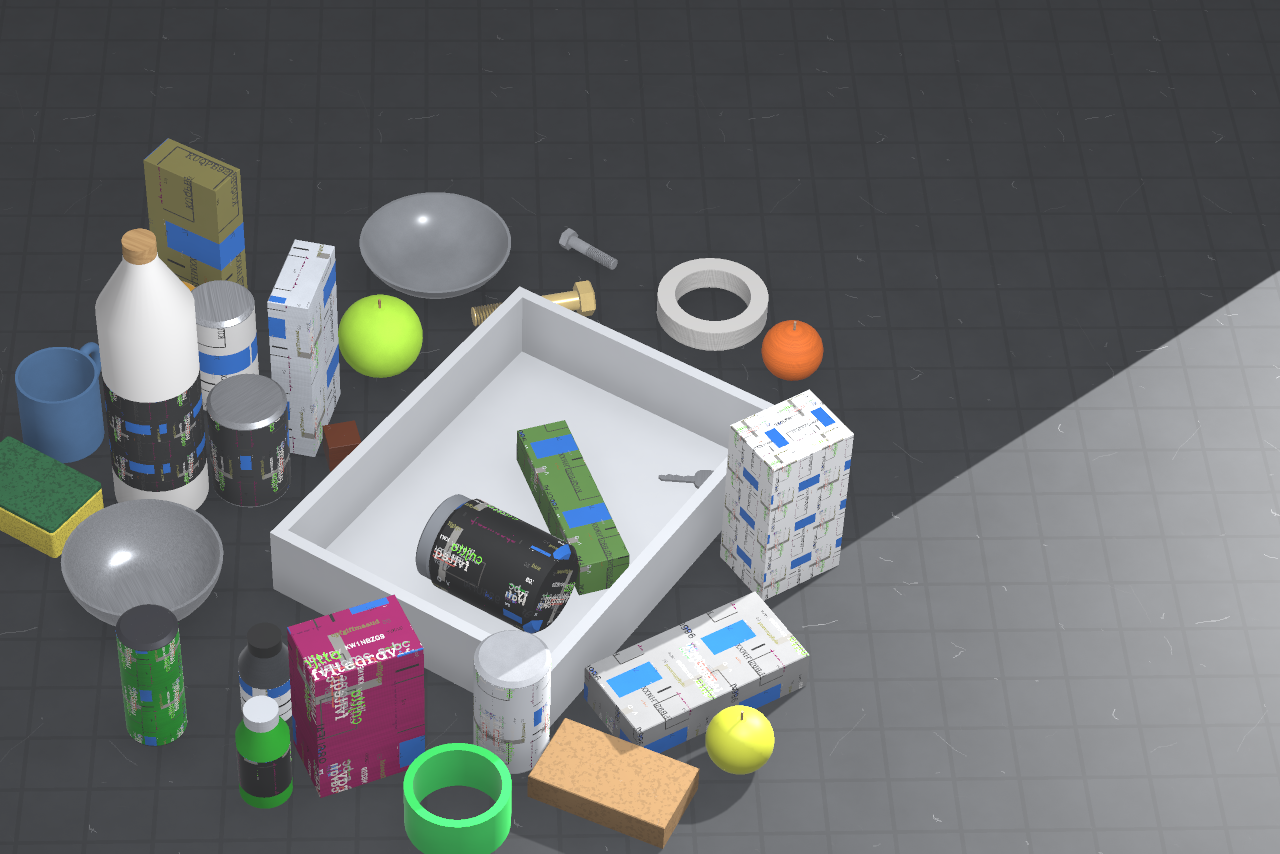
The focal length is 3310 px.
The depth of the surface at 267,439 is 3.04 m.
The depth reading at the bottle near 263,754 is 2.79 m.
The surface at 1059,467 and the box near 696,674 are 0.47 m apart.
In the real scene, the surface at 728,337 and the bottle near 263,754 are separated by 0.72 m, point to point.
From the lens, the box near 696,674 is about 2.91 m away.
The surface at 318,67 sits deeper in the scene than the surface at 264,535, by 0.49 m.
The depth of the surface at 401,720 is 2.83 m.
